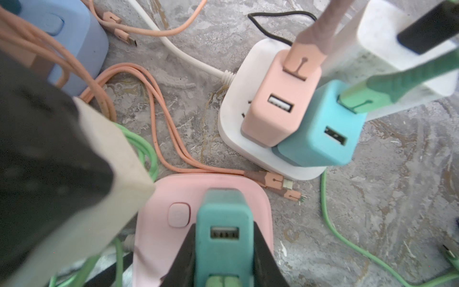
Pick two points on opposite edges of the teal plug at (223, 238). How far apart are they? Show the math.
Real size ≈ 2.5 cm
Opposite edges: (195, 238), (253, 238)
Size in the image = 253 - 195 = 58 px
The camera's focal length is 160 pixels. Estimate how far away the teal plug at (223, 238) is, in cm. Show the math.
Distance = focal length · real size / size in the image = 160 · 2.5 / 58 = 6.9 cm
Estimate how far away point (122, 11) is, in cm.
16.2
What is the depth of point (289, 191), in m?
0.144
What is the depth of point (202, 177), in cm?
11.9
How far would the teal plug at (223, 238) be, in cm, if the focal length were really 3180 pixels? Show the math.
Distance = focal length · real size / size in the image = 3180 · 2.5 / 58 = 137.1 cm
